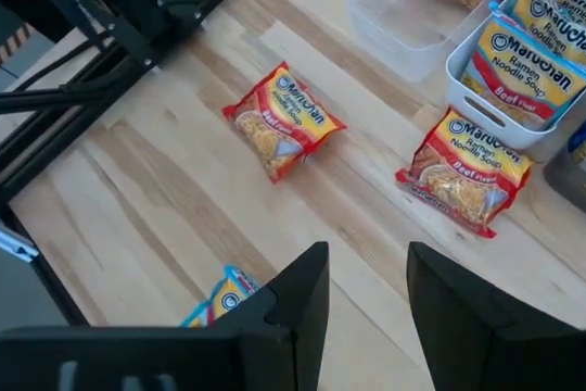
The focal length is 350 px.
Would a robot be mistaken if it reported that the red Maruchan packet near (466, 175) appears right of the blue-banded packet near (231, 291) in the camera image?
Answer:
no
To move the view from the red Maruchan packet near (466, 175) over to the blue-banded packet near (231, 291), should the frame pan right or left?
Answer:
left
Pushing a blind up over this picture from the bottom, which disappears first: the blue-banded packet near (231, 291) or the red Maruchan packet near (466, 175)?
Answer:
the blue-banded packet
